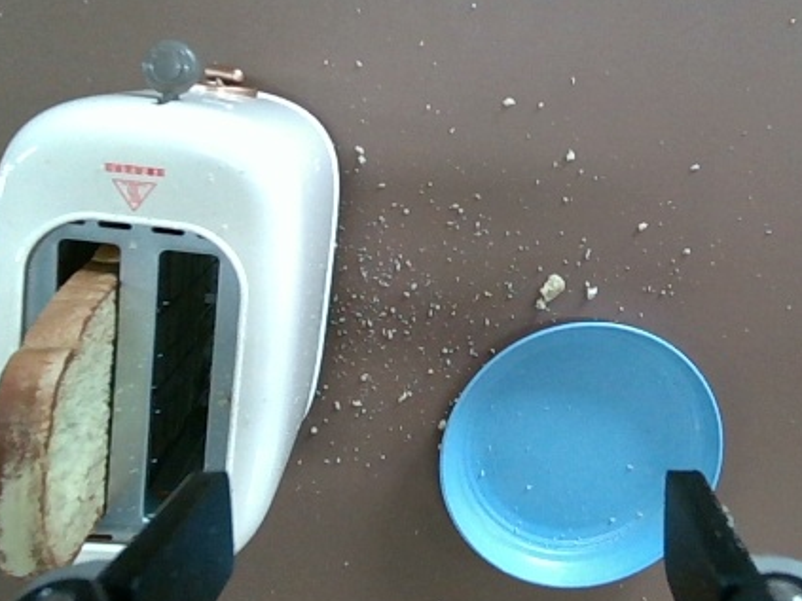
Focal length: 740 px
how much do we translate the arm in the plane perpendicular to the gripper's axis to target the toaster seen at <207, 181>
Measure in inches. left: 4 in / up: 2 in
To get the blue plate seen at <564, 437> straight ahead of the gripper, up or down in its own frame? down
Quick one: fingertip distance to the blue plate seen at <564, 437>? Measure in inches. ~15 in
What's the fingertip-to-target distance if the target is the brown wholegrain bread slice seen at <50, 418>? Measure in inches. ~7 in
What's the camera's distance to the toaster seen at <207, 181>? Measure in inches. ~12 in
